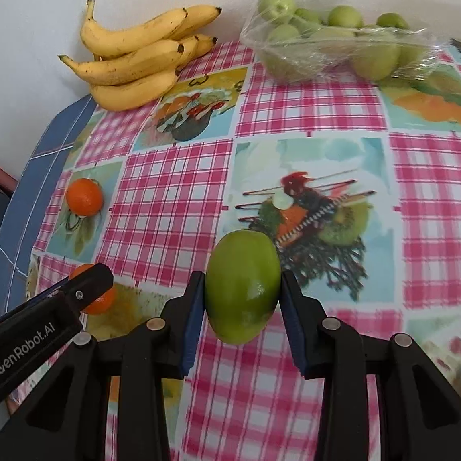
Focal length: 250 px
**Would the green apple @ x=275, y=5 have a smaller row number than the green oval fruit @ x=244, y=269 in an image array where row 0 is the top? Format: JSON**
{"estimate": "yes"}

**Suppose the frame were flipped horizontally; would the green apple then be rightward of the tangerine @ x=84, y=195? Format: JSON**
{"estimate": "no"}

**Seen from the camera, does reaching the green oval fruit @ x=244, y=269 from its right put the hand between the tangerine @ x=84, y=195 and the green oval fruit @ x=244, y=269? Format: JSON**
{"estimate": "no"}

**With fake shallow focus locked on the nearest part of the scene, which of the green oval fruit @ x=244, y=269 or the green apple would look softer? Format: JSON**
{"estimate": "the green apple"}

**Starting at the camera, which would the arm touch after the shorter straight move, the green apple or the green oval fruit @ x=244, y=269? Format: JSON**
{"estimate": "the green oval fruit"}

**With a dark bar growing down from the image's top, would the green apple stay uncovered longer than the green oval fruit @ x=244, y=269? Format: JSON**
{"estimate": "no"}

